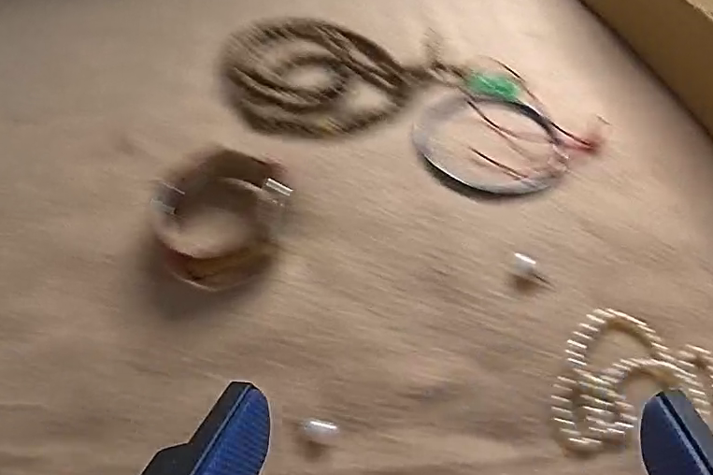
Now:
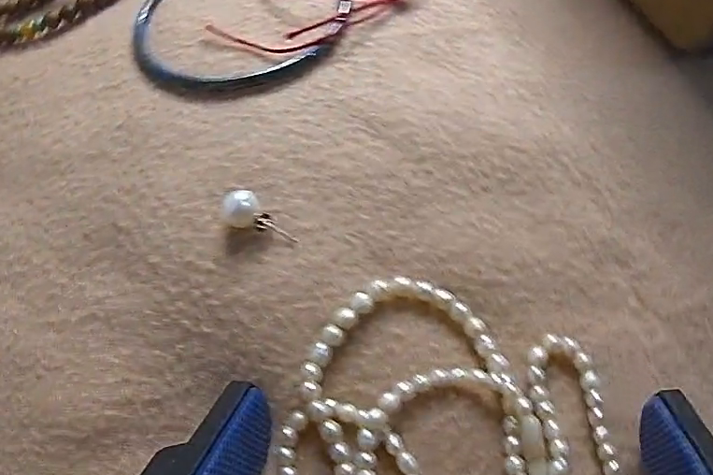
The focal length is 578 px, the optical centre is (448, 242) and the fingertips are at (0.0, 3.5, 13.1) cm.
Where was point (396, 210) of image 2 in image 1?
[606, 275]
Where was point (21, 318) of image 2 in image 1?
[367, 321]
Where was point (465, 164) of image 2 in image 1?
[641, 252]
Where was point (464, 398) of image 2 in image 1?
[648, 376]
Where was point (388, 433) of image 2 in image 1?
[612, 393]
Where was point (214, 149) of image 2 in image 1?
[494, 230]
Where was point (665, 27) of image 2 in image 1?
out of view
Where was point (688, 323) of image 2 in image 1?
out of view
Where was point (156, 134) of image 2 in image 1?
[453, 216]
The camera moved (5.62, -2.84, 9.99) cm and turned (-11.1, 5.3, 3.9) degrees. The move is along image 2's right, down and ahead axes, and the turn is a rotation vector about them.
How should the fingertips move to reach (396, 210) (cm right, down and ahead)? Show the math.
Same point in image 1: (606, 275)
Lens distortion: small
With the camera's turn undone = (606, 275) rotated by (11.1, -5.3, -3.9) degrees = (549, 154)
Disparity in x = 549 - 396 = 153 px
Pixels from centre = 549 - 448 = 101 px
Depth = (focal length * move right - pixels from centre * move ahead) / disparity = (578 * 5.62 - 101 * 9.99) / 153 = (3248.36 - 1008.99) / 153 = 2239.37 / 153 = 14.6 cm
Right of the camera = (x - centre x) * depth / focal length = (396 - 448) * 14.6 / 578 = -1.3 cm
Down from the camera = (y - centre y) * depth / focal length = (210 - 242) * 14.6 / 578 = -0.8 cm
Offset = (right, down, depth) - fingertips = (-1.3, -0.8, 14.6) - (0.0, 3.5, 13.1) = (-1.3, -4.3, 1.5) cm
Is that point where the fingertips would close? no
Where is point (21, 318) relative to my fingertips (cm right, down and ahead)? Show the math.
Same point in image 1: (367, 321)
Lens distortion: too large to triangulate
Depth ≈ 11.3 cm
Right of the camera ≈ -10.5 cm
Down from the camera ≈ 1.9 cm
Offset = (right, down, depth) - fingertips = (-10.5, 1.9, 11.3) - (0.0, 3.5, 13.1) = (-10.5, -1.6, -1.8) cm
Is that point where the fingertips would close? no
